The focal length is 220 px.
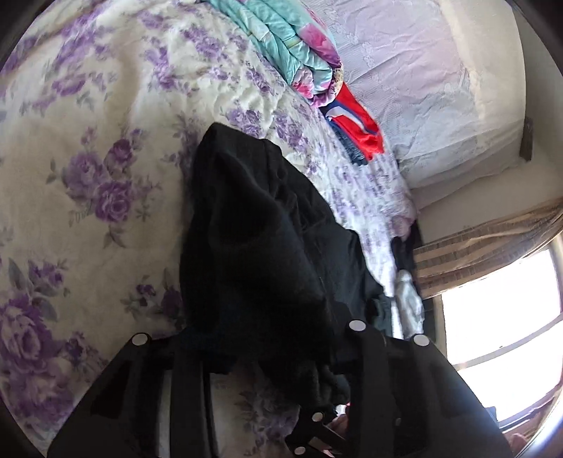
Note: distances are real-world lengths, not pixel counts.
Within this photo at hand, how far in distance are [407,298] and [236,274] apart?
79.2 cm

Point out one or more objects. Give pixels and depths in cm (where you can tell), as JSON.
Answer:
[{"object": "pale lilac headboard cover", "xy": [422, 88], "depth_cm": 56.8}, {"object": "bed", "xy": [81, 176]}, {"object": "black pants", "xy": [253, 240], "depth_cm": 8.1}, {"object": "window", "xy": [500, 338]}, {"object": "folded turquoise floral quilt", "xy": [292, 46], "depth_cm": 26.6}]

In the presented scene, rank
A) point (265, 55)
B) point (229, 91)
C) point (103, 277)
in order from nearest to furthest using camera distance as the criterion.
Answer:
point (103, 277), point (229, 91), point (265, 55)

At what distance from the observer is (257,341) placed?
77 millimetres

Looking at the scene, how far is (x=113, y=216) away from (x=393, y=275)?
840mm

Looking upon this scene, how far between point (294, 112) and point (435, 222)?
4.088 feet

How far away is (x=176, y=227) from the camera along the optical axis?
0.322 ft

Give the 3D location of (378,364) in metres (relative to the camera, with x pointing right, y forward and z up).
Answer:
(0.032, 0.055, -0.043)

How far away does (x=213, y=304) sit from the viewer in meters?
0.081

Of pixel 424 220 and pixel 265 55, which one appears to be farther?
pixel 424 220

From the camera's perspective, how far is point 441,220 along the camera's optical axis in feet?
3.501

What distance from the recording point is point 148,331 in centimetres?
7.2

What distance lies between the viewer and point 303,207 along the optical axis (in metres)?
0.174

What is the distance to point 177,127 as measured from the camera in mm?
110

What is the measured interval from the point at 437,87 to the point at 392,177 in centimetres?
47.6

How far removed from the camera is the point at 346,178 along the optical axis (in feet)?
1.534

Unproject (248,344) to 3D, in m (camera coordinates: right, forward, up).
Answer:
(-0.012, 0.076, -0.043)

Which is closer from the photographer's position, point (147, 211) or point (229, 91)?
point (147, 211)
